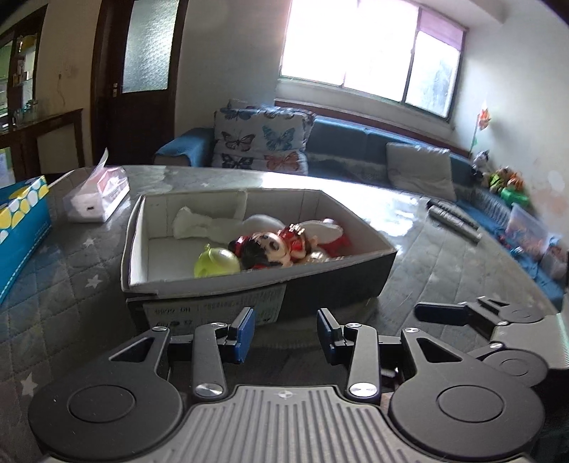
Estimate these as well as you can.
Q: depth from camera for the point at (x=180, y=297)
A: 7.3 inches
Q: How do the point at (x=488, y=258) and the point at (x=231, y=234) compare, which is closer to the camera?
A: The point at (x=231, y=234)
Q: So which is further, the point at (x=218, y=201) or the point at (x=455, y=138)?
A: The point at (x=455, y=138)
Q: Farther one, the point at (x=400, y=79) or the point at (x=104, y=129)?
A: The point at (x=400, y=79)
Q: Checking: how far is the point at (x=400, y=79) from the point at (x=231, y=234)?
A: 119.3 inches
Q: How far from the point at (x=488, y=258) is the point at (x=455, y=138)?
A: 109.2 inches
